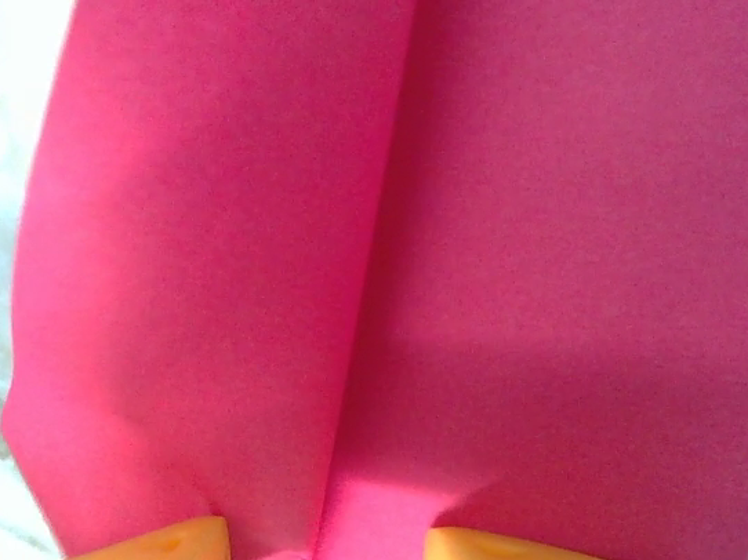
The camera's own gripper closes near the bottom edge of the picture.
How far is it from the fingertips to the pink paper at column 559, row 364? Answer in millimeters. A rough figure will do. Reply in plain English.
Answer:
49 mm from the fingertips.
